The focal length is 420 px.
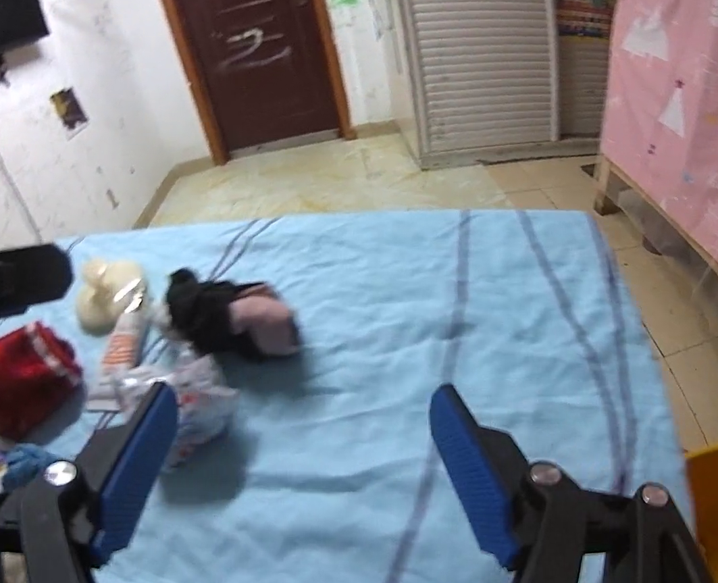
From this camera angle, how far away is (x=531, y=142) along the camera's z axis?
191.4 cm

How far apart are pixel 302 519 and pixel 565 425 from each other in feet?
0.383

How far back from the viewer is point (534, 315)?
0.209 meters

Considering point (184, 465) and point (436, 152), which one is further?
point (436, 152)

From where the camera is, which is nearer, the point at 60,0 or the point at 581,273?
the point at 581,273

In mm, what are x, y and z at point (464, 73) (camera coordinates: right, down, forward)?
(512, -990, 1686)

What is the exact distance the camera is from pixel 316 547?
13.5 centimetres

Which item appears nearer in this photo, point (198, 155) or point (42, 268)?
point (42, 268)

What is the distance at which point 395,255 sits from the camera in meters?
0.260

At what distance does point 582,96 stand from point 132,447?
93.47 inches

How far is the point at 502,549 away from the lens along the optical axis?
0.066m

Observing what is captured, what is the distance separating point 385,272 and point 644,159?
1.408 m

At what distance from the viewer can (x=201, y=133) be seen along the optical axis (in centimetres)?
235.9

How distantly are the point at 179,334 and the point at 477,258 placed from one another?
17.9 cm

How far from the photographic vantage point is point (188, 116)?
227.0cm

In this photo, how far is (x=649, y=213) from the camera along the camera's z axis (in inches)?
50.52

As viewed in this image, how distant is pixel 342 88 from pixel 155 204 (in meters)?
1.290

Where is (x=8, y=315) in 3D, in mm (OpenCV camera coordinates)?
(-100, 7, 88)

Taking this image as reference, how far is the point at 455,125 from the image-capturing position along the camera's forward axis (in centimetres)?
185.8

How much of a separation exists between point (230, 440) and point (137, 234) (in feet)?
0.830

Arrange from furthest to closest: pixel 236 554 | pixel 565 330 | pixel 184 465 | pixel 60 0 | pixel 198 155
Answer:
pixel 198 155 → pixel 60 0 → pixel 565 330 → pixel 184 465 → pixel 236 554

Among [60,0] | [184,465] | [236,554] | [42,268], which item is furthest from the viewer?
[60,0]

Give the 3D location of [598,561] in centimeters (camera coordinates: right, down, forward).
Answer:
(9.4, 9.9, 11.2)
